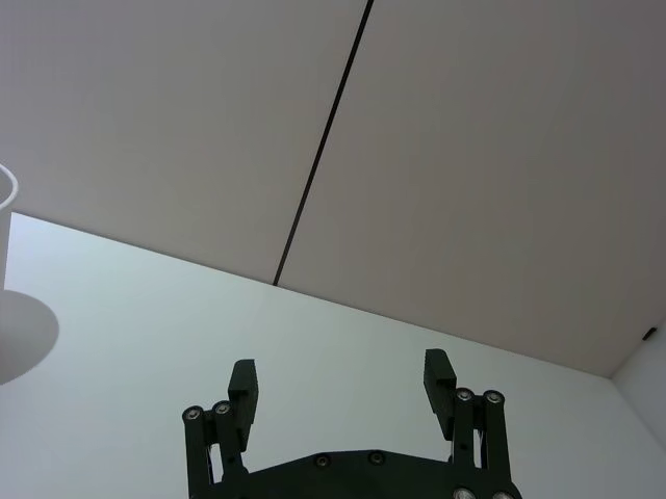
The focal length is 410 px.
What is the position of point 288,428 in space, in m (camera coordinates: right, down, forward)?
(-0.028, 0.121, 0.275)

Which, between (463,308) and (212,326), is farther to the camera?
(463,308)

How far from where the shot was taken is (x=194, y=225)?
14.72 inches

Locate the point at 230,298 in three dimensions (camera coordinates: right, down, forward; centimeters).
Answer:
(-8.9, 4.4, 36.5)

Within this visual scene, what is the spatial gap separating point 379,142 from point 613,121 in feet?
0.591

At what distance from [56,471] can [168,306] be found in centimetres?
14.0

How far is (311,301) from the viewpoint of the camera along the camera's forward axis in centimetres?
39.8

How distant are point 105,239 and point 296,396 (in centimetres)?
22.8

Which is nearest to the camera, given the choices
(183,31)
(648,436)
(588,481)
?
(183,31)

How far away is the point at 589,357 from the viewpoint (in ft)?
1.479

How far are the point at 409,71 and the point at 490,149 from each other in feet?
0.301

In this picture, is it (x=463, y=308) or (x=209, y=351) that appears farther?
(x=463, y=308)

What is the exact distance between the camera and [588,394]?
41.7 cm

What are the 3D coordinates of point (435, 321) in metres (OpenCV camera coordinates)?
(0.109, 0.075, 0.429)

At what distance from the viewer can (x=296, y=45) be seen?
0.292m

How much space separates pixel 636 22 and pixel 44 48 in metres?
0.418

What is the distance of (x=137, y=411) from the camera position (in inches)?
9.82

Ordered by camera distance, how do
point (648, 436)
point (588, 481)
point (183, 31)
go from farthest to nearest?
point (648, 436) → point (588, 481) → point (183, 31)

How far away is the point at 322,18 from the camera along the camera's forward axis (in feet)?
0.926

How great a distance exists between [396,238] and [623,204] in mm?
196

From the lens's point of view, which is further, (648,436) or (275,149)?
(648,436)

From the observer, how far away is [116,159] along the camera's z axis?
1.122 ft

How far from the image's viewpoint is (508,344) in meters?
0.443
